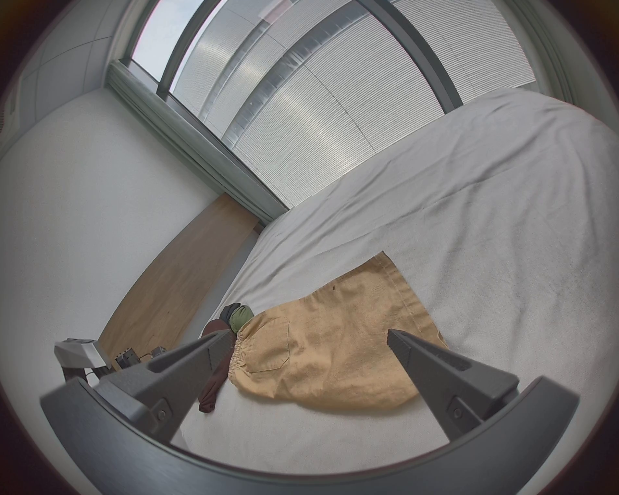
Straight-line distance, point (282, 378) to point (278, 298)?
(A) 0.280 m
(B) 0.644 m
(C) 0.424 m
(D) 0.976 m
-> (A)
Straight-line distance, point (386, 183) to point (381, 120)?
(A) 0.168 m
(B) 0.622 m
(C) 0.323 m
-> (B)
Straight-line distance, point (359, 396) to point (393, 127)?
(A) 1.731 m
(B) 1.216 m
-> (B)
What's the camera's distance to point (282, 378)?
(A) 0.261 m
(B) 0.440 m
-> (A)
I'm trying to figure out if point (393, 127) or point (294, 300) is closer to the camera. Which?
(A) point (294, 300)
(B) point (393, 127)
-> (A)
